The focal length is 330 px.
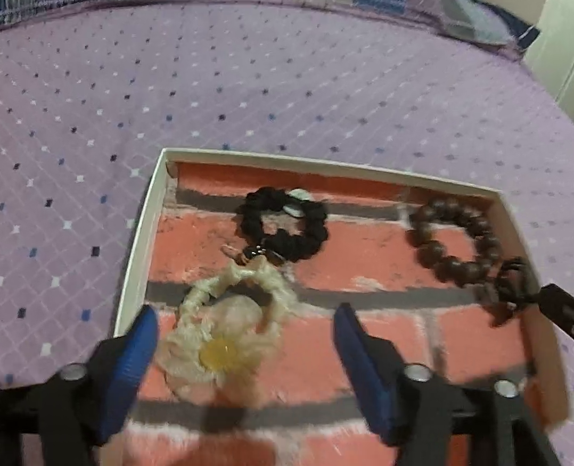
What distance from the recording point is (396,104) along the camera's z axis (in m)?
0.41

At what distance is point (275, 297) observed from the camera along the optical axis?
0.636 ft

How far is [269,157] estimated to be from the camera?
24.5 cm

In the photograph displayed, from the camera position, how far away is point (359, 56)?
1.627 ft

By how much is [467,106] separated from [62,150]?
59.3 cm

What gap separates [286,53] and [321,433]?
1.565 feet

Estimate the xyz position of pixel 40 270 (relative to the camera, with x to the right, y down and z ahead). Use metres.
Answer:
(-0.174, 0.029, 0.186)

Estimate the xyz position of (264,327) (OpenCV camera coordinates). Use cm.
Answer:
(-1.2, 5.5, 18.3)

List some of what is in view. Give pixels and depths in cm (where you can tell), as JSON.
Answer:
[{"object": "bed", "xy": [3, 190], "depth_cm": 21.3}, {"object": "cream flower hair tie", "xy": [223, 339]}, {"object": "box", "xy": [136, 255], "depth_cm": 17.7}]

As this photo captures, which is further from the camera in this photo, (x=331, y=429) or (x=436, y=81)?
(x=436, y=81)

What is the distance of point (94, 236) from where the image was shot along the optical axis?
0.695ft

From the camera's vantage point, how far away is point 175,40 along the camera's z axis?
429mm

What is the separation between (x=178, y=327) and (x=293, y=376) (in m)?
0.07

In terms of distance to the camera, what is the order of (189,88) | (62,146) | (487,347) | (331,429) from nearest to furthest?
(331,429) < (487,347) < (62,146) < (189,88)

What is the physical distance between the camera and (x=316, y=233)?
0.24 meters

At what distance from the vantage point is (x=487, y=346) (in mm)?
221

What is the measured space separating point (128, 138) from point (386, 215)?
248 mm
